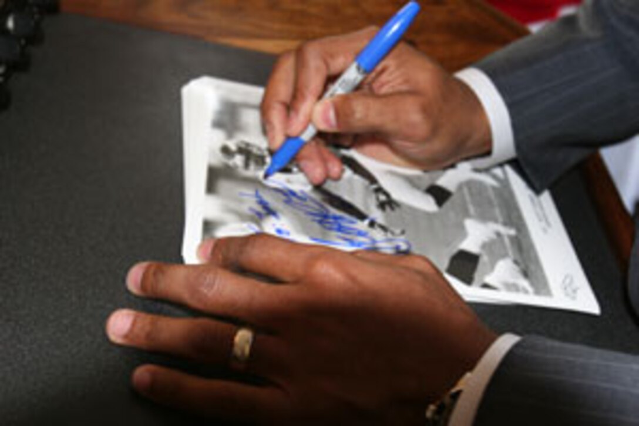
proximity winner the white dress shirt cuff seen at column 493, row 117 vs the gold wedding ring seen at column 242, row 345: The gold wedding ring.
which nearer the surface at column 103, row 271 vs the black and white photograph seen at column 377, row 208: The surface at column 103, row 271.
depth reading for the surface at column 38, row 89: 66.3 cm.
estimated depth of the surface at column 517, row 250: 64.9 cm.
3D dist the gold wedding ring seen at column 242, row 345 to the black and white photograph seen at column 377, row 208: 15.9 cm.
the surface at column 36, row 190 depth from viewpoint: 58.8 cm.
